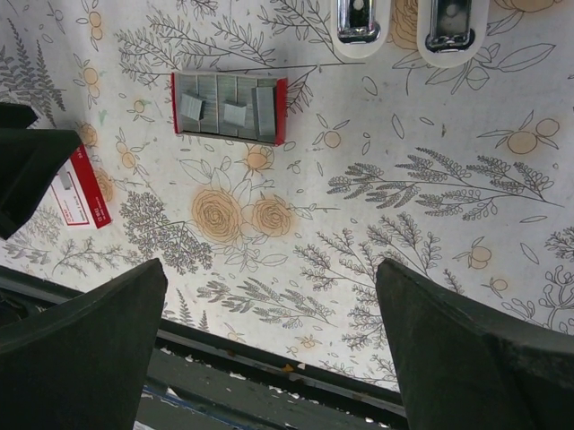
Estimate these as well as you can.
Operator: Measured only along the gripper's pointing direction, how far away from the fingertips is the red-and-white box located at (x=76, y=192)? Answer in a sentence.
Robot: The fingertips would come level with the red-and-white box located at (x=76, y=192) after a forward move of 4.8 inches.
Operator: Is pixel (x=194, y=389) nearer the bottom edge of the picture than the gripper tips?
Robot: Yes.
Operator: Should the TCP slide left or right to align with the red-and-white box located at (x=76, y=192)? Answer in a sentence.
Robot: To reach the red-and-white box located at (x=76, y=192), the hand has to go left.
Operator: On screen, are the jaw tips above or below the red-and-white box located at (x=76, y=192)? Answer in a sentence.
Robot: In the picture, the jaw tips are below the red-and-white box located at (x=76, y=192).
